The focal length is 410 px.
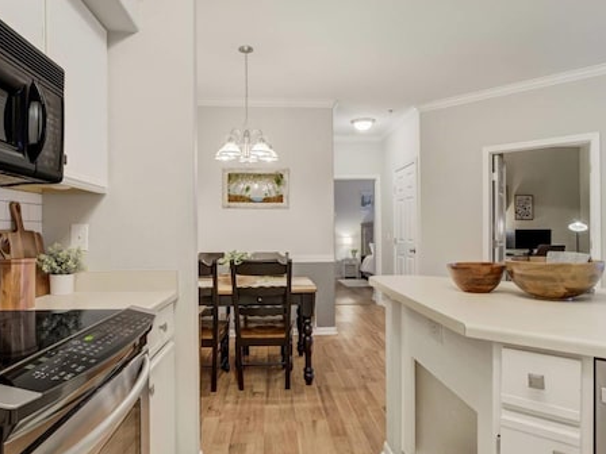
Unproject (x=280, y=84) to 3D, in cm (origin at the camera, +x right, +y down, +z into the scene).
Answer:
(-23, -145, 422)

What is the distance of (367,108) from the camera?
515 cm

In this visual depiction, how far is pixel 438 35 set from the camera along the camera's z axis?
3187 millimetres

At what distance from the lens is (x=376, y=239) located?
6.95 metres

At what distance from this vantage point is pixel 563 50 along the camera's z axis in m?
3.45

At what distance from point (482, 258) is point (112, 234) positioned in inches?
153

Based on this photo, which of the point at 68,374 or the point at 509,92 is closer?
the point at 68,374

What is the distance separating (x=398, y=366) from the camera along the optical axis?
1837 millimetres

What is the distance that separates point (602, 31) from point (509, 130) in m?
1.29

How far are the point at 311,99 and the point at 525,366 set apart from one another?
4.10m

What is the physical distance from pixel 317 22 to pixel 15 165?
2.45m

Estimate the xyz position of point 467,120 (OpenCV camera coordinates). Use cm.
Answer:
(185, -119, 464)

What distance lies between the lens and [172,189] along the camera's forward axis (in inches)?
73.8

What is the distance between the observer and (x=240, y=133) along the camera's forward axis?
4586 mm

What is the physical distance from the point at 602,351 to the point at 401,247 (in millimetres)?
5025

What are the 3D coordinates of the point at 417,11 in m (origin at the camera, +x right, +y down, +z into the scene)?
(0.78, -1.47, 2.82)

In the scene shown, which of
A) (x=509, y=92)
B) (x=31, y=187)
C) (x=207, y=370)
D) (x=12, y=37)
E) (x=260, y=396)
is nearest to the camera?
(x=12, y=37)

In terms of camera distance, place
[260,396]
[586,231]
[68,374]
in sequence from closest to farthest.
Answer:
[68,374], [260,396], [586,231]

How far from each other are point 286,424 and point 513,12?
3.11 metres

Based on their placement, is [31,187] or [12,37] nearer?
[12,37]

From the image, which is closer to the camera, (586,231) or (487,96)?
(487,96)

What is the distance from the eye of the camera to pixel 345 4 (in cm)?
272

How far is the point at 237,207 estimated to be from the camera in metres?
4.75
